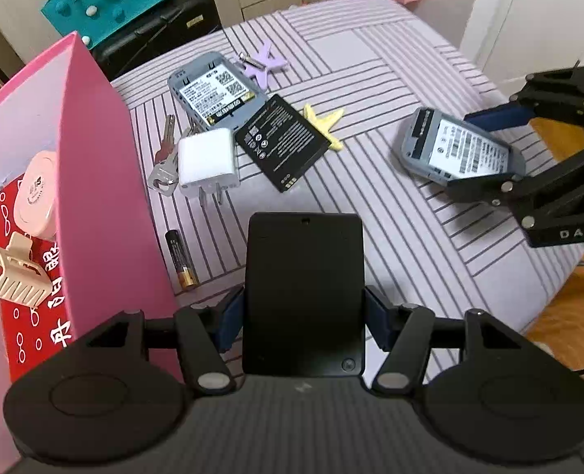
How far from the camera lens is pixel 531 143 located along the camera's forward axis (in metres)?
0.214

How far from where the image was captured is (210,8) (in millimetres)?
603

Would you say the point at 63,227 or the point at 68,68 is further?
the point at 68,68

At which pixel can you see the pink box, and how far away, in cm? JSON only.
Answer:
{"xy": [105, 165], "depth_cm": 15.8}

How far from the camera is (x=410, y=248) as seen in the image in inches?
7.63

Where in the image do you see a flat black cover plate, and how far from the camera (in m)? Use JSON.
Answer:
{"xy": [303, 263], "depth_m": 0.153}

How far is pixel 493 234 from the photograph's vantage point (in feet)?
0.625

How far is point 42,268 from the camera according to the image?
18.7 centimetres

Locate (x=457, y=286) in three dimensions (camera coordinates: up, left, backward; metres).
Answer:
(-0.034, -0.110, -0.182)

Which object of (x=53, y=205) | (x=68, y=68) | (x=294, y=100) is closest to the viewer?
(x=68, y=68)

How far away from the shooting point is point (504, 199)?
0.139 m

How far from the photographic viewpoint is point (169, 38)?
1.984 feet

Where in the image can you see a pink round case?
[37,193]

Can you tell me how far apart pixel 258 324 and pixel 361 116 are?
181 mm

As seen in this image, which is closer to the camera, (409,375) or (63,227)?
(409,375)

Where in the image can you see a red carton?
(39, 329)

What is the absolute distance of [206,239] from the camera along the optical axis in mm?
207

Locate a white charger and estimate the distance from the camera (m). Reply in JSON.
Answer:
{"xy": [205, 161], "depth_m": 0.203}

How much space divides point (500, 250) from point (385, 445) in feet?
0.657

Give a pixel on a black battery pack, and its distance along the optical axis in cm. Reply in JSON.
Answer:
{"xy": [281, 142], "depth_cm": 20.9}

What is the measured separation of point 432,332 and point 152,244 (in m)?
0.178

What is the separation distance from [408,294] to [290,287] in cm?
8.3

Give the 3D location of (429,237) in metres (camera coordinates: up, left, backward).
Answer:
(-0.001, -0.094, -0.195)
